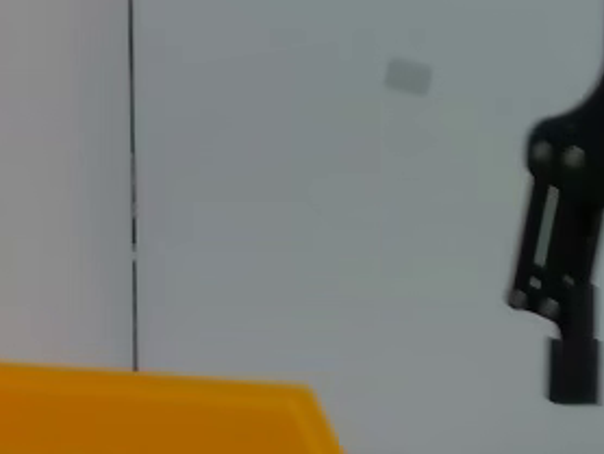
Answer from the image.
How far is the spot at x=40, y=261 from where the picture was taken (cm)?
81.6 centimetres

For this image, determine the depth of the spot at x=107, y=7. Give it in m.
0.880 metres

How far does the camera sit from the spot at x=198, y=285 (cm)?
90.3 centimetres

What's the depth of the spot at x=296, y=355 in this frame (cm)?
88.7 centimetres

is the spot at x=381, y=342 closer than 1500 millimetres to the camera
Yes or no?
yes

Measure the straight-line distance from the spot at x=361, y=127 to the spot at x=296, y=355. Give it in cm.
16.0 centimetres

